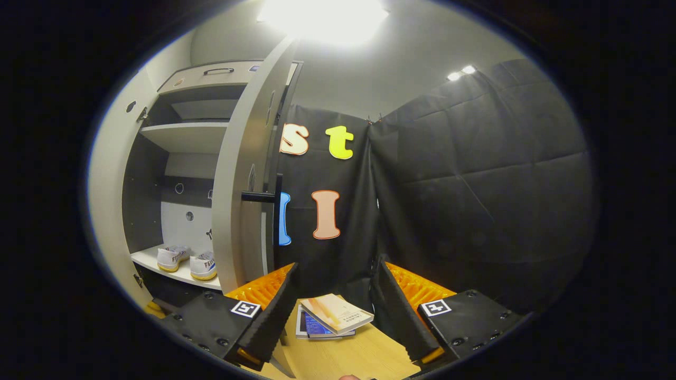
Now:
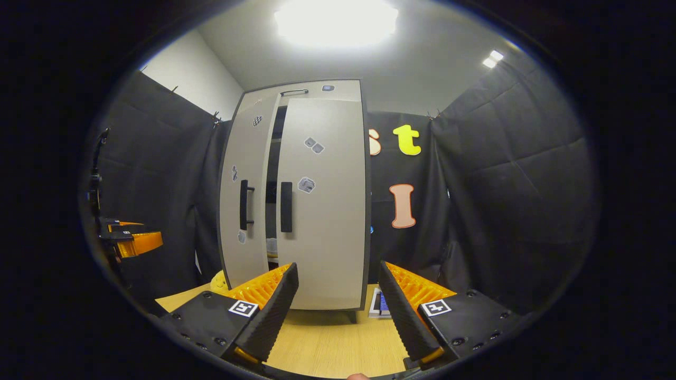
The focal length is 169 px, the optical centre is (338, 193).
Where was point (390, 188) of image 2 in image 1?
[312, 194]
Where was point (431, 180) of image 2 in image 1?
[360, 189]
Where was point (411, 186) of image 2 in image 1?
[337, 193]
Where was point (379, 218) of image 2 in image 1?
[298, 227]
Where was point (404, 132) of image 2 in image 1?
[338, 133]
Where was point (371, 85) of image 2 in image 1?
[321, 84]
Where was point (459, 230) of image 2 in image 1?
[390, 244]
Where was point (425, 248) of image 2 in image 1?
[351, 261]
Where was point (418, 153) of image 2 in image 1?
[349, 157]
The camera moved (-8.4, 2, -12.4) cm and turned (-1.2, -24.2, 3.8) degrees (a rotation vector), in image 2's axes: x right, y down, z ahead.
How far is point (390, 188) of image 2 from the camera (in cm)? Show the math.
In image 1: (312, 194)
Lens distortion: small
Without the rotation = (312, 194) rotated by (1.2, 24.2, -3.8) degrees = (385, 190)
Shift in x = 385 - 390 = -5 px, too small to triangulate
Estimated depth ≈ 107.2 cm
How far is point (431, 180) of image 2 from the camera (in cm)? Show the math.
In image 1: (360, 189)
Lens distortion: too large to triangulate
Estimated depth ≈ 105.9 cm
